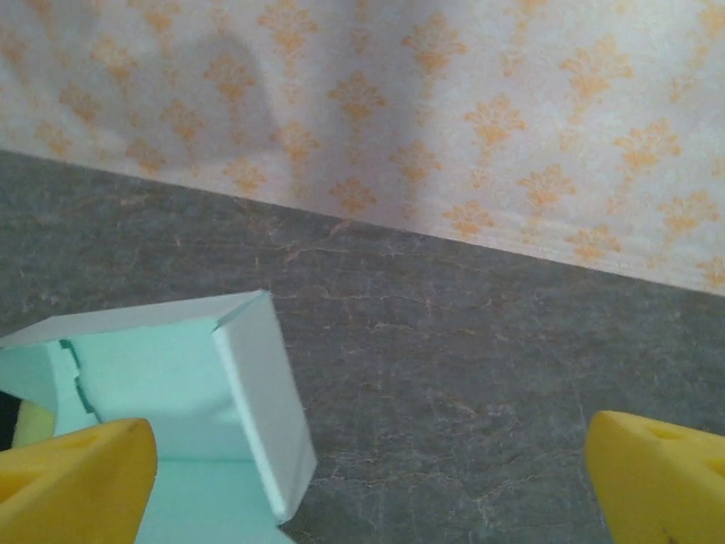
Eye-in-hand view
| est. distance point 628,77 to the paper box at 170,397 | 434 mm. |
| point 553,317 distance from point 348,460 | 264 mm. |
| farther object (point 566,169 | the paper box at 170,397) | Point 566,169. |
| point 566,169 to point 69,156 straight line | 649 mm. |
